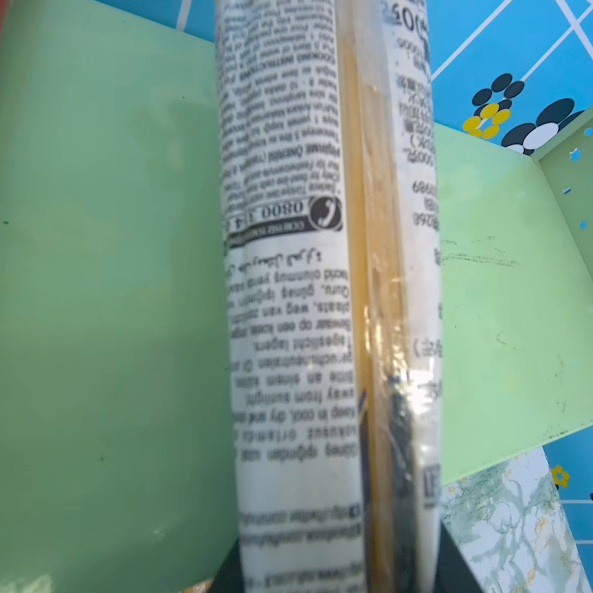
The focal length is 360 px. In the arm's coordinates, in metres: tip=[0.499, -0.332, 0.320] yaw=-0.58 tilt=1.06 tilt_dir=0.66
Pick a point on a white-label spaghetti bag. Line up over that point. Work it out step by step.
White-label spaghetti bag: at (289, 287)
Spot straight below the gripper: (302, 503)
Gap right in the image ≈ -0.033 m
Gap up in the image ≈ 0.032 m
Image right, in the arm's axes = (cos(yaw), sin(yaw)) = (cos(-0.58), sin(-0.58)) = (0.836, -0.548)
Image up, in the arm's axes = (-sin(yaw), cos(yaw)) = (0.548, 0.836)
Move = gap right × image right + gap up × image up = -0.033 × (0.836, -0.548) + 0.032 × (0.548, 0.836) = (-0.010, 0.045) m
New position = tip + move = (0.499, -0.332) + (-0.010, 0.045) = (0.489, -0.287) m
Length of the move = √((-0.010)² + 0.045²) = 0.046 m
Lined up before moving (within 0.02 m)? 0.046 ≥ 0.02, so no
